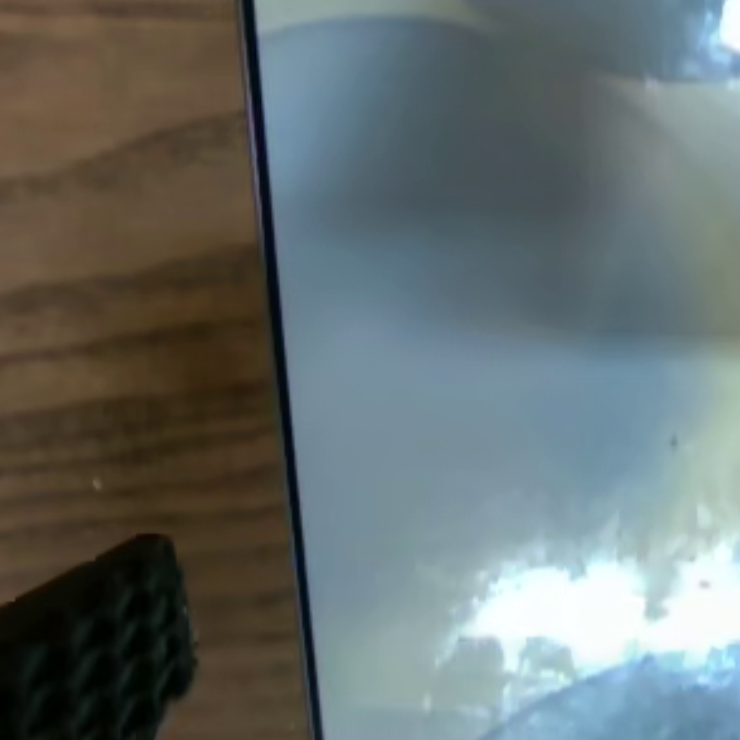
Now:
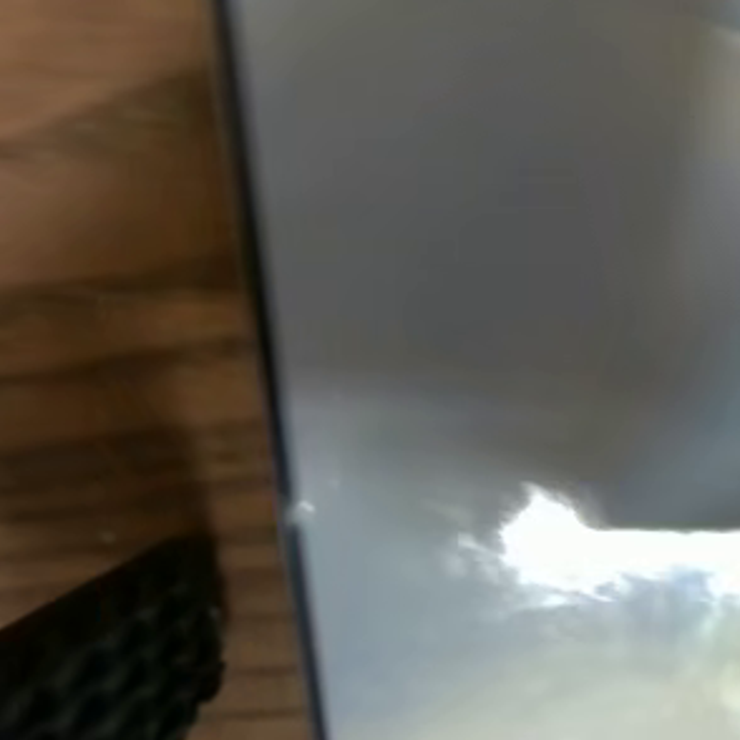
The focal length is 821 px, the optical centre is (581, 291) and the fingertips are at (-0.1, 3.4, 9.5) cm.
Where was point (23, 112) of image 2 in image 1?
[55, 156]
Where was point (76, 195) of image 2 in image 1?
[89, 215]
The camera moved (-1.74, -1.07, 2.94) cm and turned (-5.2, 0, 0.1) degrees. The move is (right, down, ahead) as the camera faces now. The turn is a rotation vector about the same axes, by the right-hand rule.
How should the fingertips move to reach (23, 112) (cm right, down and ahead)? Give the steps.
Same point in image 1: (55, 156)
Lens distortion: small
Without the rotation = (55, 156) rotated by (5.2, 0, -0.1) degrees = (45, 79)
Parallax in y = 79 − 112 = -33 px
Pixels from centre = 79 − 291 = -212 px
Depth = (focal length × move down − pixels from centre × move ahead) / parallax = (821 × (-1.07) − (-212) × 2.94) / (-33) = (-878.47 − (-623.28)) / (-33) = -255.19 / (-33) = 7.7 cm
Right of the camera = (x − centre x) × depth / focal length = (23 − 581) × 7.7 / 821 = -5.2 cm
Down from the camera = (y − centre y) × depth / focal length = (112 − 291) × 7.7 / 821 = -1.7 cm
Offset = (right, down, depth) − fingertips = (-5.2, -1.7, 7.7) − (-0.1, 3.4, 9.5) = (-5.1, -5.1, -1.8) cm
Between the fingers? no
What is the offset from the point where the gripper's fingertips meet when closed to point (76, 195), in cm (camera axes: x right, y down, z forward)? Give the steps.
Same point in image 1: (89, 215)
Lens distortion: small
Without the rotation = (89, 215) rotated by (5.2, 0, -0.1) degrees = (83, 140)
Parallax in y = 140 − 195 = -55 px
Pixels from centre = 140 − 291 = -151 px
Depth = (focal length × move down − pixels from centre × move ahead) / parallax = (821 × (-1.07) − (-151) × 2.94) / (-55) = (-878.47 − (-443.94)) / (-55) = -434.53 / (-55) = 7.9 cm
Right of the camera = (x − centre x) × depth / focal length = (76 − 581) × 7.9 / 821 = -4.9 cm
Down from the camera = (y − centre y) × depth / focal length = (195 − 291) × 7.9 / 821 = -0.9 cm
Offset = (right, down, depth) − fingertips = (-4.9, -0.9, 7.9) − (-0.1, 3.4, 9.5) = (-4.8, -4.3, -1.6) cm
Between the fingers? no
